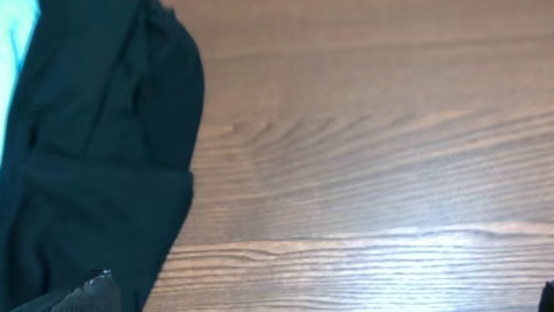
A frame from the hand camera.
the black garment located at <82, 214> horizontal side vs hand: Left
remaining gripper advance to the black garment located at <82, 214>: 242 millimetres
